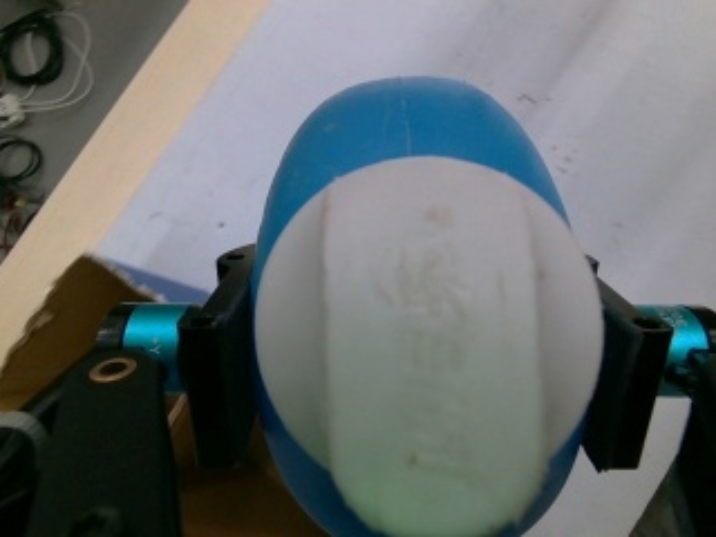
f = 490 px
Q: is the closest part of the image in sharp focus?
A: No, the nearest surface looks soft and a bit blurry.
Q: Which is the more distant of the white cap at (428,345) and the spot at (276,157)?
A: the spot at (276,157)
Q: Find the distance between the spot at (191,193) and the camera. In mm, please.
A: It's roughly 450 mm from the lens.
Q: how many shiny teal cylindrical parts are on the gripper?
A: Two
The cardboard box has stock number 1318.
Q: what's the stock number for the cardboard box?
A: 1318
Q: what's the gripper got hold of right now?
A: It's holding a rounded blue object with a white cap-like end.
